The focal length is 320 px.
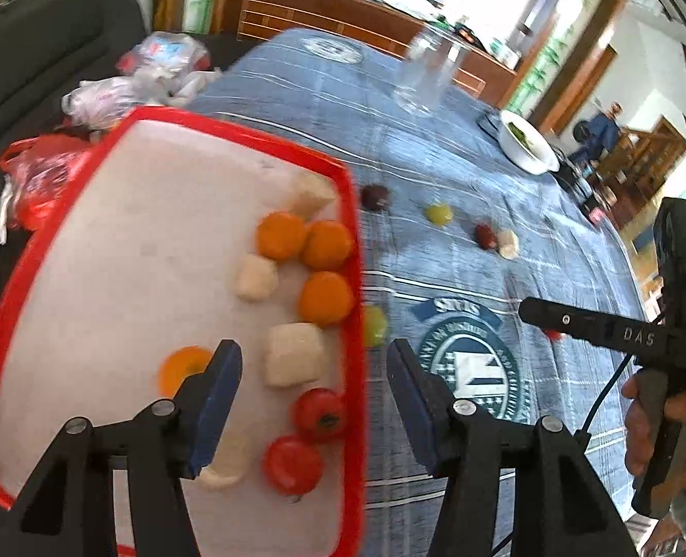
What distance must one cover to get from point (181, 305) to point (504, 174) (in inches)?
17.24

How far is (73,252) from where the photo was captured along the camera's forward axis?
14.6 cm

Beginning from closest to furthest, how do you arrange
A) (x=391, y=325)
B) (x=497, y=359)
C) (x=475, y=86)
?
(x=391, y=325), (x=497, y=359), (x=475, y=86)

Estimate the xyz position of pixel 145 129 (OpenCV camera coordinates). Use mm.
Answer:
(-168, -128, 211)

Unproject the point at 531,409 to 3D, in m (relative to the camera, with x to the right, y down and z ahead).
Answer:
(0.177, 0.122, 0.238)

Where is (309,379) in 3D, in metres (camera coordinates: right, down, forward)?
(-0.017, 0.054, 0.163)

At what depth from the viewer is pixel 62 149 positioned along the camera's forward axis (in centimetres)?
38.3

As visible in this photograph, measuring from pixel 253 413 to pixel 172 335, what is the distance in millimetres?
63

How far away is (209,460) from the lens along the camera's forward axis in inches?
2.70

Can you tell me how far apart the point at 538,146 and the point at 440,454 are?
66.9cm

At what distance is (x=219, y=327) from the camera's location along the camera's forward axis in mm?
175

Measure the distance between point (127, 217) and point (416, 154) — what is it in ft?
1.065

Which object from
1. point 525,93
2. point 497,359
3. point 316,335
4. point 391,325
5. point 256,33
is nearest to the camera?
point 316,335

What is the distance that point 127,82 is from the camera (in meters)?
0.508

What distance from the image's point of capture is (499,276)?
310 mm

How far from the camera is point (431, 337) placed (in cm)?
24.1

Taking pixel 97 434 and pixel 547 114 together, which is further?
pixel 547 114

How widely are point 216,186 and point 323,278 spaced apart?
11.9 centimetres

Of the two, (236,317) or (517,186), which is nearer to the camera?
(236,317)

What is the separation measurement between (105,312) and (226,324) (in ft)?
0.246

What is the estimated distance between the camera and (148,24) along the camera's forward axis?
91.5 cm

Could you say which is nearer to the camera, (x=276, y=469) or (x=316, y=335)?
(x=276, y=469)

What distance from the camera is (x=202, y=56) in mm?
710
